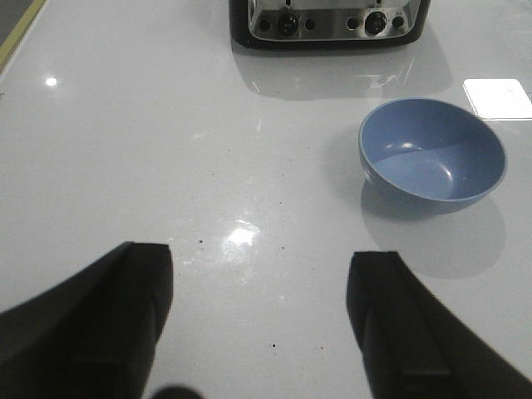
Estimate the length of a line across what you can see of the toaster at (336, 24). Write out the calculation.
Real span: about 25.8 cm
Endpoints: (230, 24), (423, 24)
Span in pixels = 423 - 230 = 193 px
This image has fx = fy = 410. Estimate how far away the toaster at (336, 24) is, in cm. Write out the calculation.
Depth = focal length * real span / span in pixels = 410 * 25.8 / 193 = 54.8 cm
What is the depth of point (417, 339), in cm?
7.9
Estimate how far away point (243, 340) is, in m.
0.33
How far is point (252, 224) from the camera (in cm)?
39.9
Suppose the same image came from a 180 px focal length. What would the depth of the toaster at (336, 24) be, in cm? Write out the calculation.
Depth = focal length * real span / span in pixels = 180 * 25.8 / 193 = 24.1 cm
